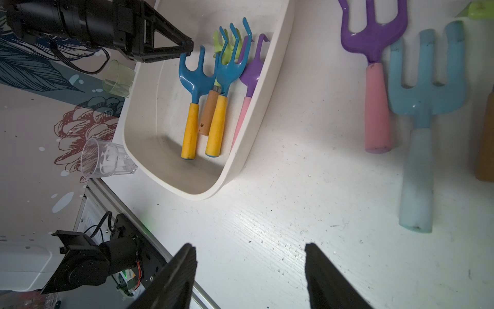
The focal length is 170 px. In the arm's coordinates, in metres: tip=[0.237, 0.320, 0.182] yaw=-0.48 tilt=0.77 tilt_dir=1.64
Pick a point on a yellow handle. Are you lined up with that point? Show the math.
Yellow handle: at (191, 127)
Spot straight below the gripper: (302, 212)
Error right in the picture ≈ -0.186 m
Error up in the picture ≈ 0.133 m
Picture right, in the arm's axes = (cos(yaw), sin(yaw)) = (cos(-0.48), sin(-0.48)) = (0.887, -0.462)
Picture up, in the arm's axes = (-sin(yaw), cos(yaw)) = (0.462, 0.887)
Move = error right * picture right + error up * picture up = -0.186 * (0.887, -0.462) + 0.133 * (0.462, 0.887) = (-0.104, 0.204) m
Goal = tip + move = (0.237, 0.320) + (-0.104, 0.204) = (0.133, 0.524) m
Length of the move = sqrt((-0.104)^2 + 0.204^2) = 0.229 m
Lined up (within 0.02 m)? 0.229 >= 0.02, so no
